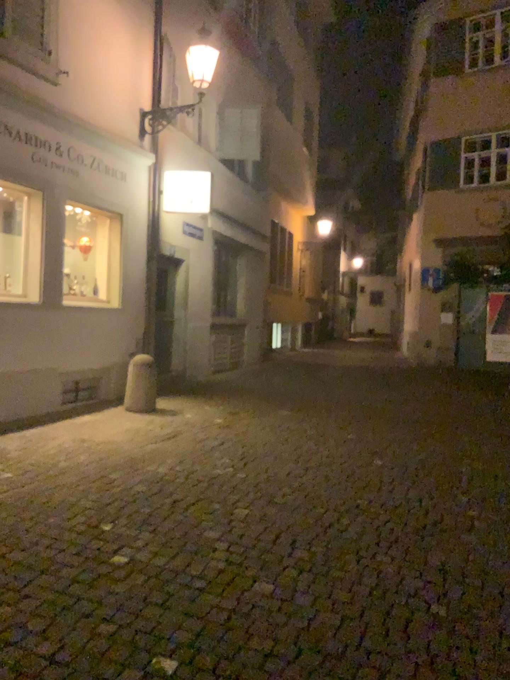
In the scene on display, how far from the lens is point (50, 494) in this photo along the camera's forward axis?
4.00 metres

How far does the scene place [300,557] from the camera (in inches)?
131

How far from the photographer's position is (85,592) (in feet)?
9.19

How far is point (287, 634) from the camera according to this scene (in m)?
2.57

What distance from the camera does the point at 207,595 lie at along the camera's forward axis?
2.85 m

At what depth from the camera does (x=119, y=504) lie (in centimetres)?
390

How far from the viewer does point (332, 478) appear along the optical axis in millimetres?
4820

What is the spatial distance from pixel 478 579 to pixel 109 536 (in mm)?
2165

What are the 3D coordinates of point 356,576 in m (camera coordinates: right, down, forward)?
(0.56, 1.34, 3.14)

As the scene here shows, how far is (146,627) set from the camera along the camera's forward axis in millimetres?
2553

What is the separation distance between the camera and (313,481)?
15.5ft

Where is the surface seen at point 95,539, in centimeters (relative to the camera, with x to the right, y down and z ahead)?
(-93, 122, 337)

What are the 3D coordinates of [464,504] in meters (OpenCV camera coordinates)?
(1.63, 1.33, 4.41)

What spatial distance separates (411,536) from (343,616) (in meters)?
1.16

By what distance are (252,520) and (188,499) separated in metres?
0.54
